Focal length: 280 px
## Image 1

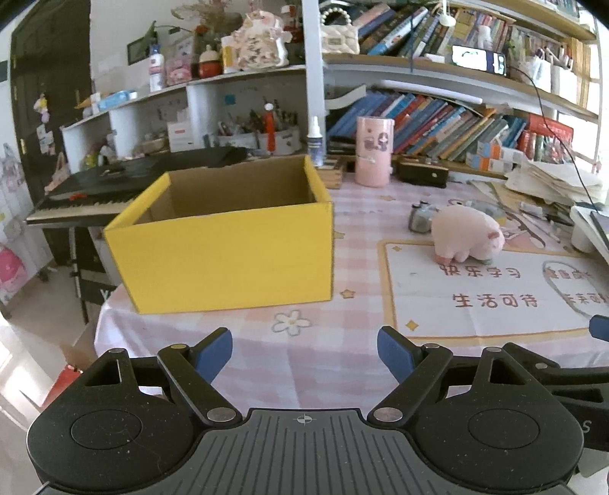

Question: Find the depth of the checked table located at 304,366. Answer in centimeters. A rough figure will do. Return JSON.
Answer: {"value_cm": 28}

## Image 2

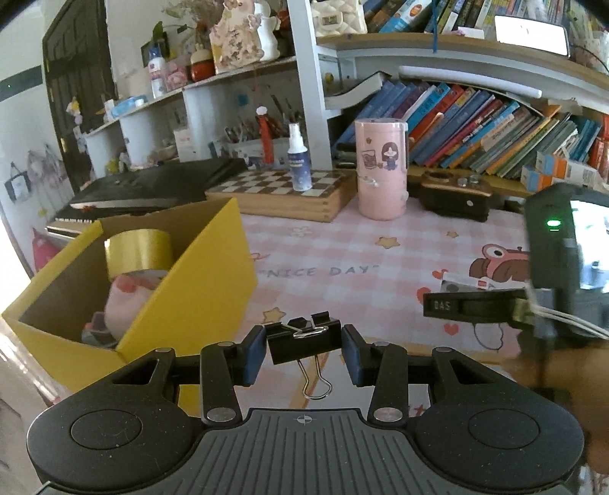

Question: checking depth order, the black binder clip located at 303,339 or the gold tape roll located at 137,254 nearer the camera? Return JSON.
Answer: {"value": "black binder clip"}

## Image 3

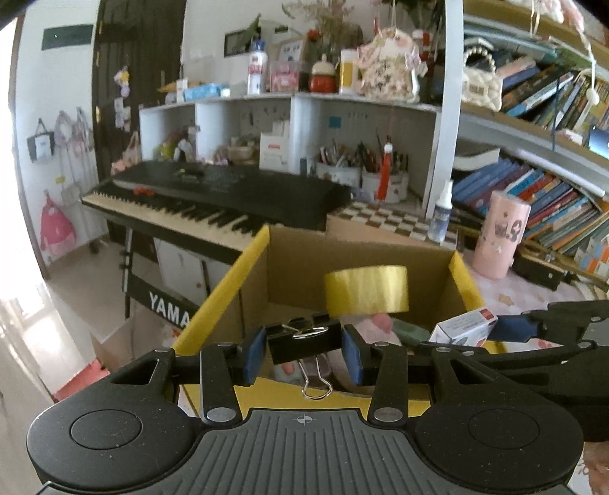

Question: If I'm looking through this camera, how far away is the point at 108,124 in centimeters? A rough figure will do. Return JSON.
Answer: {"value_cm": 150}

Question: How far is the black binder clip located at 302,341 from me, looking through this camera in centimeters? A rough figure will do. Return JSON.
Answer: {"value_cm": 14}

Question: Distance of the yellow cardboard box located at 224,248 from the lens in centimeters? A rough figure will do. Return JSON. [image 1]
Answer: {"value_cm": 26}

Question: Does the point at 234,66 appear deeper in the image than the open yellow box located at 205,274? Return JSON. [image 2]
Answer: {"value": true}

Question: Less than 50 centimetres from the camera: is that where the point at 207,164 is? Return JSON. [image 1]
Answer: {"value": false}

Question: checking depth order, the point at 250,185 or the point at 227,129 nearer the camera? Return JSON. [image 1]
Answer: {"value": "point at 250,185"}

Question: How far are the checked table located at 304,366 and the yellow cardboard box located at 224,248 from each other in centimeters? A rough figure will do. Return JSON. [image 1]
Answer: {"value_cm": 14}

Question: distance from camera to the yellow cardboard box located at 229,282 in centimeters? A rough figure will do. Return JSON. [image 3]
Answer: {"value_cm": 24}

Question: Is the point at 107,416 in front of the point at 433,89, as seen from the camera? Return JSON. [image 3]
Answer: {"value": true}

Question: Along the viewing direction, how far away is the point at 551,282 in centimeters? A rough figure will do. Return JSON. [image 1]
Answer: {"value_cm": 32}

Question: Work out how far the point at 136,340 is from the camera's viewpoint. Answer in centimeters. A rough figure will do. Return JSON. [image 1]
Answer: {"value_cm": 34}

